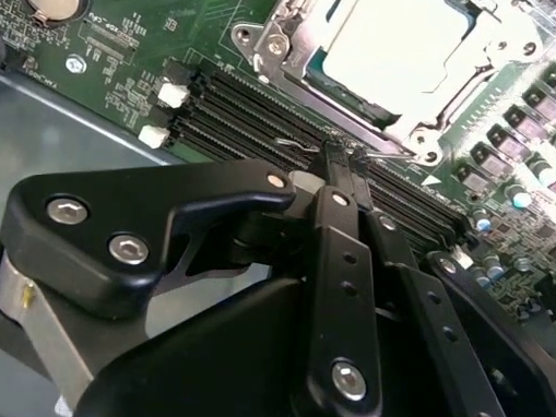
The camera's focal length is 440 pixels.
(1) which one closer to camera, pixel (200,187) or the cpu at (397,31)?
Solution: Pixel (200,187)
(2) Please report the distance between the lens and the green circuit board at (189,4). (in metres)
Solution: Around 0.161 m
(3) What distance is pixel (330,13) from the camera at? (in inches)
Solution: Around 6.0 in
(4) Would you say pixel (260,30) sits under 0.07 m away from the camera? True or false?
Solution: False
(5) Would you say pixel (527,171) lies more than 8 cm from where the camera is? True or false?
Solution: True
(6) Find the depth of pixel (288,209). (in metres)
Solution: Around 0.114 m
